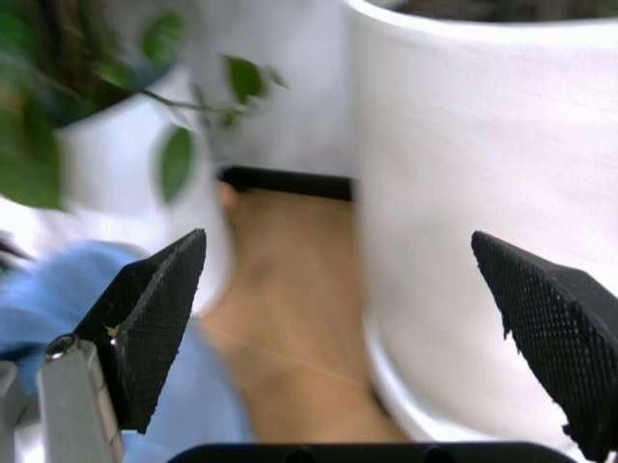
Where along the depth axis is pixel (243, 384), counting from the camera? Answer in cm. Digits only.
65.8
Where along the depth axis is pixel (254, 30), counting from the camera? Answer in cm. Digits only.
84.3
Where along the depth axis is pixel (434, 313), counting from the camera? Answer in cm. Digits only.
32.8
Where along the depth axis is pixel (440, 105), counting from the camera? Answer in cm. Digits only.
22.9
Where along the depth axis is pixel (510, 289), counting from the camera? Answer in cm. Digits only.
9.9
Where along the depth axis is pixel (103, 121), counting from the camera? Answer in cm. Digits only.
51.7
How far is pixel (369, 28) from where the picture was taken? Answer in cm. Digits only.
26.9
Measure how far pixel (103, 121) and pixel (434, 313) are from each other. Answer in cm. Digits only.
54.8
